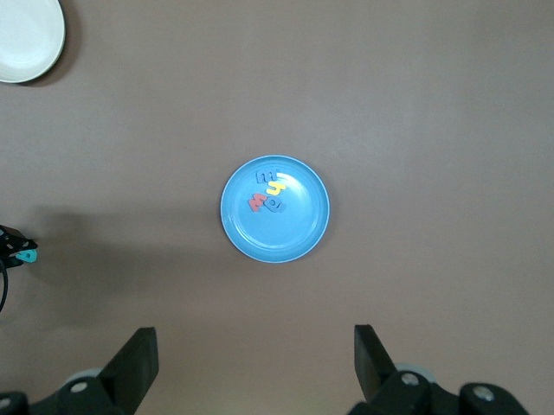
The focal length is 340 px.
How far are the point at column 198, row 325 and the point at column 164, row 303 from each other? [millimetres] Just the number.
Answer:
81
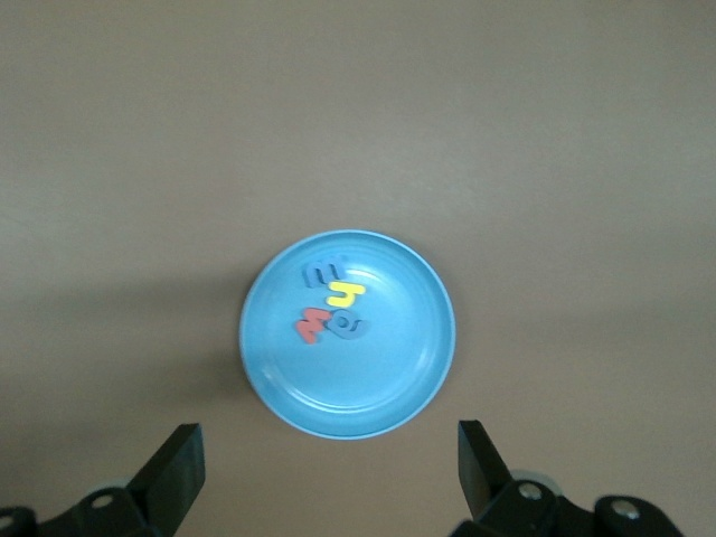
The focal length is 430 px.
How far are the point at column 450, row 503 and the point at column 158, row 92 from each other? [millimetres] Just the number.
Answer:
492
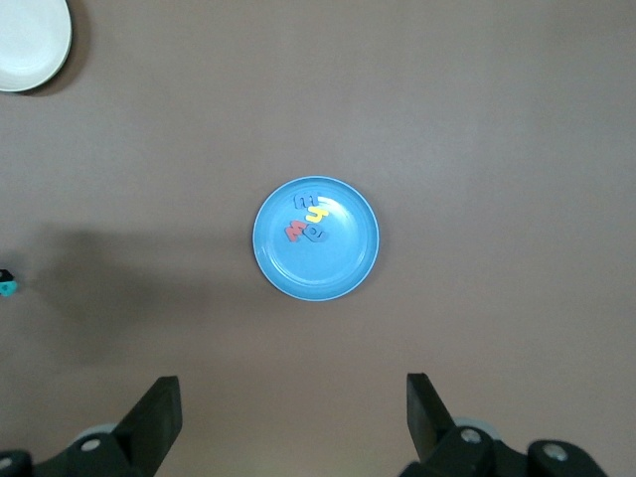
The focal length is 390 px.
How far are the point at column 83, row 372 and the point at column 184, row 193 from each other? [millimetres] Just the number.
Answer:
362
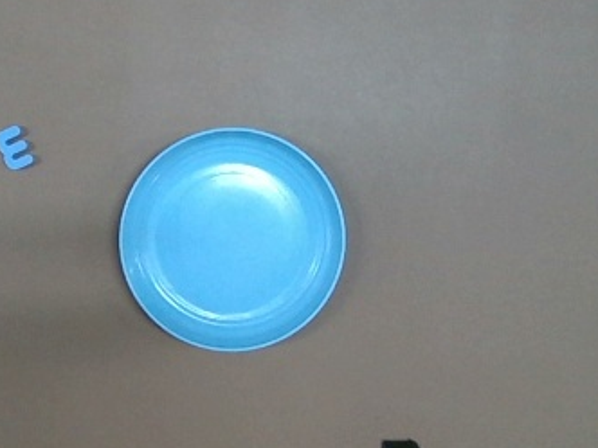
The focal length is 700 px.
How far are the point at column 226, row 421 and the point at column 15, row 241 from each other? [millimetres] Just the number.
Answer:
254
